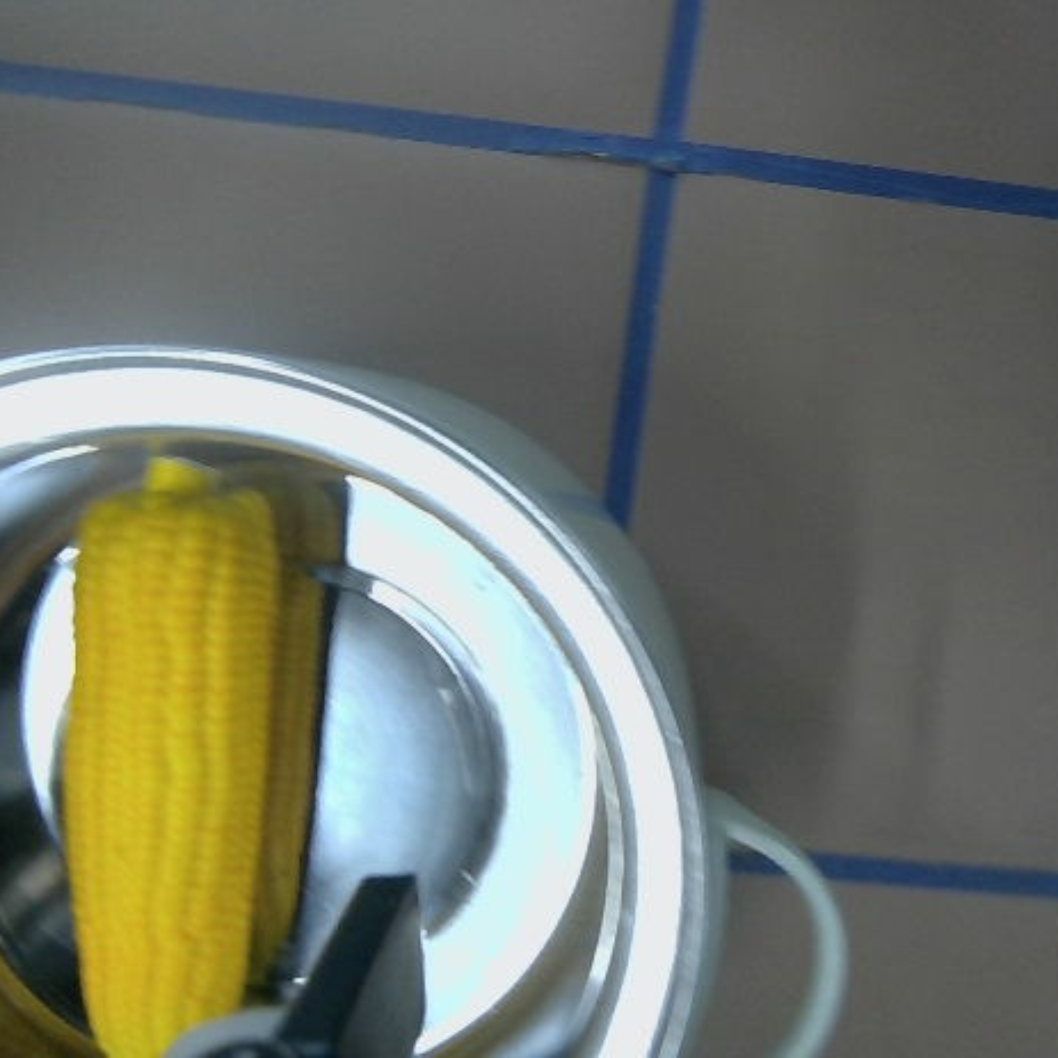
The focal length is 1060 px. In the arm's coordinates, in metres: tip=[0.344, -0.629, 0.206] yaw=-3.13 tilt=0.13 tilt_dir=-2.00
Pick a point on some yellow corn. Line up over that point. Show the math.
Yellow corn: at (193, 622)
Where the gripper would land: (697, 782)
Offset right in the picture ≈ -0.125 m
Offset up in the picture ≈ 0.035 m
Picture right, in the arm's axes = (cos(yaw), sin(yaw)) = (cos(-3.13), sin(-3.13)) = (-1.000, -0.012)
Picture up, in the arm's axes = (-sin(yaw), cos(yaw)) = (0.012, -1.000)
Move = offset right * picture right + offset up * picture up = -0.125 * (-1.000, -0.012) + 0.035 * (0.012, -1.000) = (0.125, -0.034) m
Goal = tip + move = (0.344, -0.629) + (0.125, -0.034) = (0.469, -0.663) m
Distance to move = sqrt(0.125^2 + (-0.034)^2) = 0.130 m
Lined up to begin with (within 0.02 m)? 0.130 >= 0.02, so no
